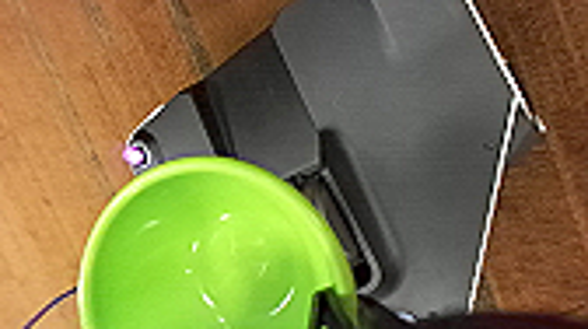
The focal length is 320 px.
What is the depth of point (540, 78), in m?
0.553
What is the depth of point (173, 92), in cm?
90.7
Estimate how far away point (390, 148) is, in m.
0.399
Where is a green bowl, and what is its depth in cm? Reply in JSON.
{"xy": [215, 250], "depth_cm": 16.7}
